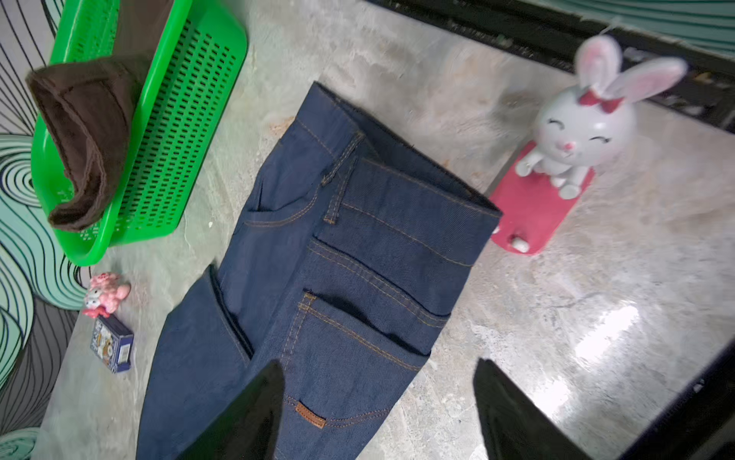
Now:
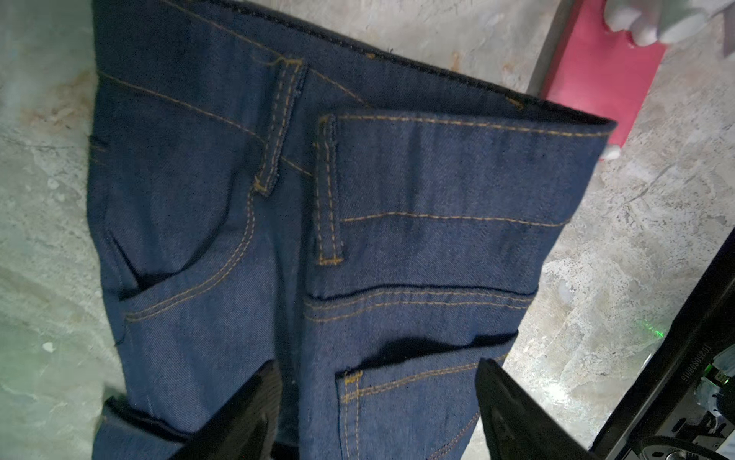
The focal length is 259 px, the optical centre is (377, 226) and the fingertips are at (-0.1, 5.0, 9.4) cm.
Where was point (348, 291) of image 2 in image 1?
[331, 244]
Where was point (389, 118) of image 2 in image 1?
[380, 166]
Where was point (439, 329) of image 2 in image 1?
[370, 307]
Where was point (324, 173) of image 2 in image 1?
[343, 178]
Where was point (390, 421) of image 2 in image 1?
[315, 346]
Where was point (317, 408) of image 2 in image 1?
[286, 302]
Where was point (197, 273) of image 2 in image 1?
[280, 214]
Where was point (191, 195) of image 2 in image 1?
[299, 177]
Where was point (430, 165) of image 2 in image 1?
[390, 194]
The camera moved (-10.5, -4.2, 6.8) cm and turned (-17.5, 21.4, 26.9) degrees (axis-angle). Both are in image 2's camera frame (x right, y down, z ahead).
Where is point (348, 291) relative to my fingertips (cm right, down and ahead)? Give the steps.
In image 1: (331, 244)
Lens distortion: small
Corrected for the turn = (331, 244) rotated by (17.5, -21.4, -26.9) degrees = (217, 210)
Parallax in x = 217 − 348 = -131 px
Pixels from centre = 217 − 377 = -160 px
Depth = (focal length × move right − pixels from centre × move ahead) ÷ parallax = (259 × (-10.5) − (-160) × 6.8) ÷ (-131) = (-2719.5 − (-1088)) ÷ (-131) = -1631.5 ÷ (-131) = 12.5 cm
Right of the camera ≈ -1.4 cm
Down from the camera ≈ 2.9 cm
Offset = (right, down, depth) − fingertips = (-1.4, 2.9, 12.5) − (-0.1, 5.0, 9.4) = (-1.3, -2.1, 3.1) cm
Is that point where the fingertips would close? no
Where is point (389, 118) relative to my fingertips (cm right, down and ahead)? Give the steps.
In image 1: (380, 166)
Lens distortion: small
Corrected for the turn = (380, 166) rotated by (17.5, -21.4, -26.9) degrees = (218, 97)
Parallax in x = 218 − 389 = -171 px
Pixels from centre = 218 − 377 = -159 px
Depth = (focal length × move right − pixels from centre × move ahead) ÷ parallax = (259 × (-10.5) − (-159) × 6.8) ÷ (-171) = (-2719.5 − (-1081.2)) ÷ (-171) = -1638.3 ÷ (-171) = 9.6 cm
Right of the camera ≈ 0.5 cm
Down from the camera ≈ -3.8 cm
Offset = (right, down, depth) − fingertips = (0.5, -3.8, 9.6) − (-0.1, 5.0, 9.4) = (0.6, -8.8, 0.2) cm
Is that point where the fingertips would close? no
